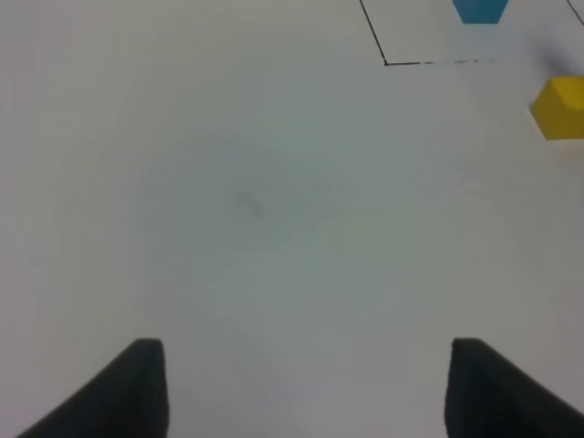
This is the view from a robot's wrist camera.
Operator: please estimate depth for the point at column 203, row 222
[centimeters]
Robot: about 40.1 cm
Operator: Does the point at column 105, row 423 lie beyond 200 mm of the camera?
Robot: no
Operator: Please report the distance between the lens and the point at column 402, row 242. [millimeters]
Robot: about 411 mm
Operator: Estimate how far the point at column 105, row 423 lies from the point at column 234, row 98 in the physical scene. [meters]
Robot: about 0.416 m
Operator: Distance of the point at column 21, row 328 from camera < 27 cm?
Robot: no
